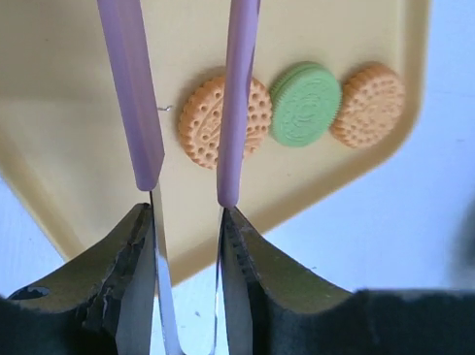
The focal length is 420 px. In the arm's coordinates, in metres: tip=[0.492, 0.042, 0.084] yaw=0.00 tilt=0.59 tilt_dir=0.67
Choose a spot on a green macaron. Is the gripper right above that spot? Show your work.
Green macaron: at (306, 93)
Spot straight below the gripper: (131, 142)
Error right in the picture: about 0.092 m
Error up in the picture: about 0.012 m
Picture right, in the arm's axes = (cos(yaw), sin(yaw)) = (cos(0.00), sin(0.00)) = (1.000, 0.000)
Picture up, in the arm's axes = (-sin(yaw), cos(yaw)) = (0.000, 1.000)
Move = error right * picture right + error up * picture up = 0.092 * (1.000, 0.000) + 0.012 * (0.000, 1.000) = (0.092, 0.012) m
New position = tip + move = (0.492, 0.042) + (0.092, 0.012) = (0.584, 0.054) m
Distance to move = sqrt(0.092^2 + 0.012^2) = 0.093 m
Lined up (within 0.02 m)? 0.093 >= 0.02, so no
